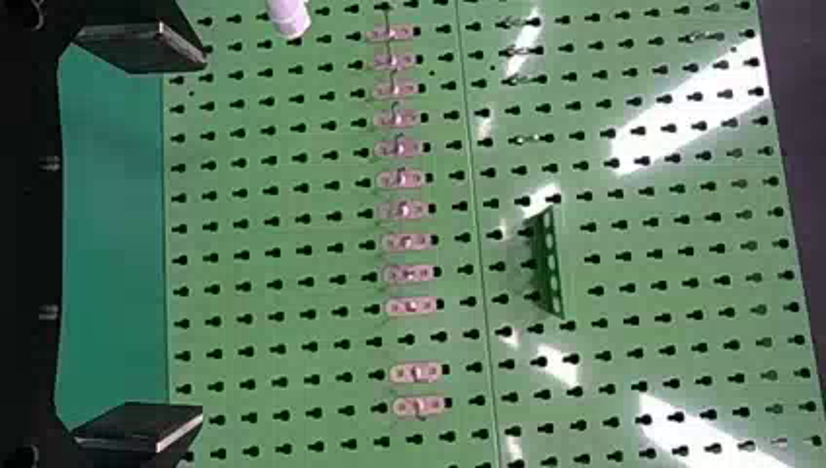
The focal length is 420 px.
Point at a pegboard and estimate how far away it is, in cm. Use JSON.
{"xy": [614, 336], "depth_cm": 64.6}
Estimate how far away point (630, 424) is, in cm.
63.3
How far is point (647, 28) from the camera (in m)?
0.692
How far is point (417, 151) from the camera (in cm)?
67.6
